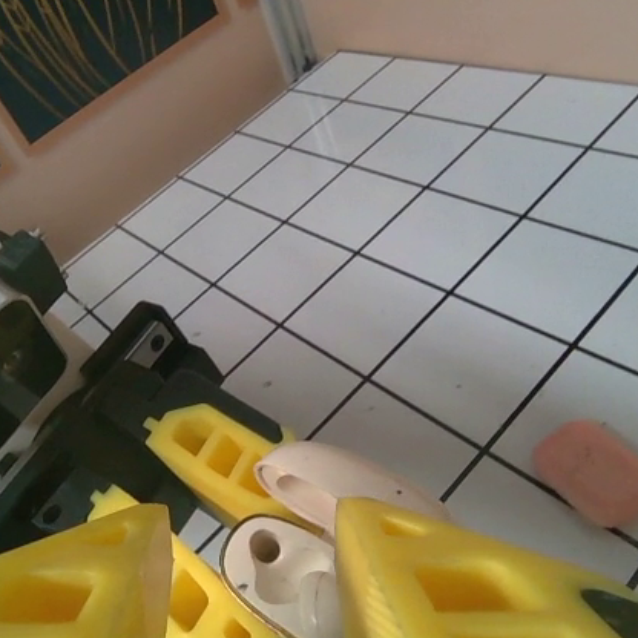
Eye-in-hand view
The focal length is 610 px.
After giving the photo a quarter turn to the left, is the gripper below or above the pink block seen at [583, 462]?
Answer: Below
Would turning the camera right reduce the error in centring the pink block seen at [583, 462]?
Answer: Yes
In a selfie-style mirrored version of this photo, is the tile seen at [549, 278] on the left side?
Answer: Yes
For the quickest grab of the tile seen at [549, 278], should the gripper parked at the left or right edge of the picture be used?
Answer: Right
